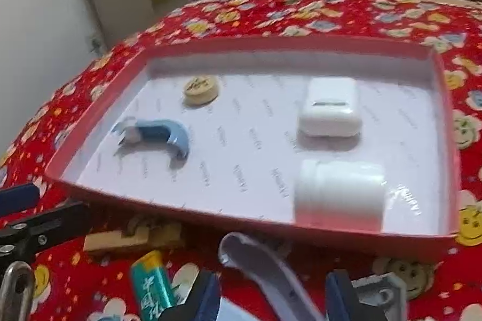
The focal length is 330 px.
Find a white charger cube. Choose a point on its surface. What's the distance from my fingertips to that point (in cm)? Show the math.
Where the fingertips would meet: pixel (277, 285), depth ≈ 12.9 cm
White charger cube: pixel (331, 109), depth ≈ 20.6 cm
Forward = object depth - fingertip depth = 20.6 - 12.9 = 7.7 cm
Right of the fingertips ≈ 3.6 cm
Down from the fingertips ≈ -9.2 cm
Straight-line distance = sqrt(forward^2 + right^2 + down^2) = sqrt(7.7^2 + 3.6^2 + (-9.2)^2) = 12.5 cm
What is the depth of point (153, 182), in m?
0.227
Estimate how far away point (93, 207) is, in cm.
22.7
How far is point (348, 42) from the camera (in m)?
0.245
